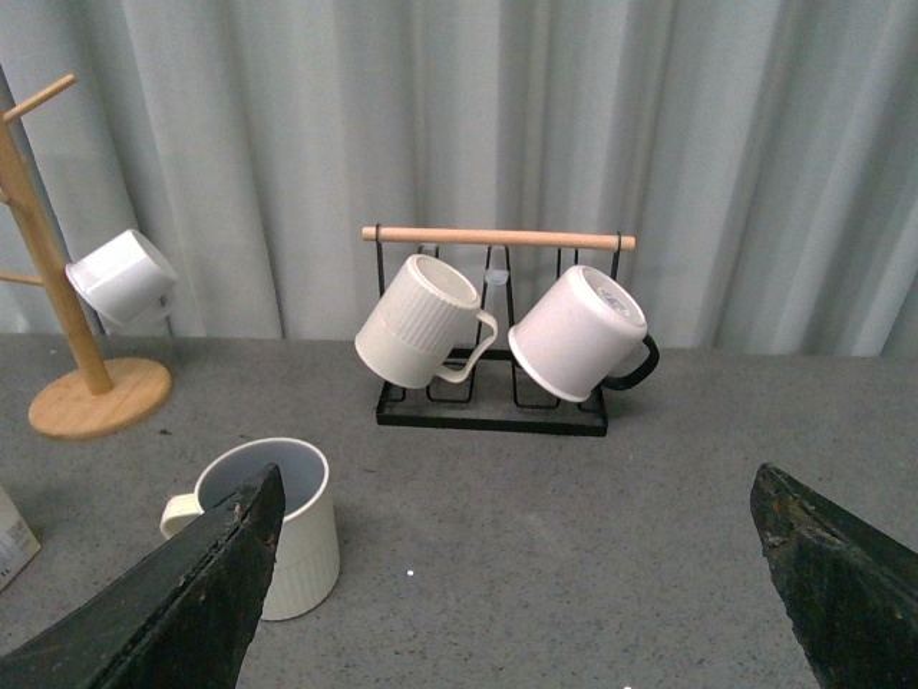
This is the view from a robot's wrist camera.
The Euclidean distance from the gripper fingertips to the cup @ (422, 316) is 15 inches.
